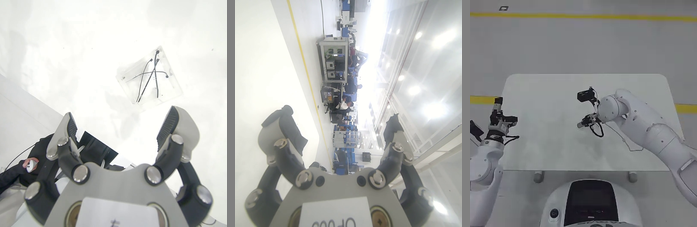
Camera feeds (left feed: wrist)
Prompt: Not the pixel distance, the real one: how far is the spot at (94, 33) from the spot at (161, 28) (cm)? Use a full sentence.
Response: Measured point to point, the spot at (94, 33) and the spot at (161, 28) are 13.5cm apart.

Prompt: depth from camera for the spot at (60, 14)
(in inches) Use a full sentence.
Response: From where the picture was taken, the spot at (60, 14) is about 8.0in away.

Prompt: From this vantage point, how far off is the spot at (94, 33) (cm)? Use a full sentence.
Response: From the lens, the spot at (94, 33) is about 19.7cm away.

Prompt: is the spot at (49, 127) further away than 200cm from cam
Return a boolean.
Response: False

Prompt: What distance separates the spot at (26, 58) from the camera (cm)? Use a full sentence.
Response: The distance from the camera to the spot at (26, 58) is 27.5cm.

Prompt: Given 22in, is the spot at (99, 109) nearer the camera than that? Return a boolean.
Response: True

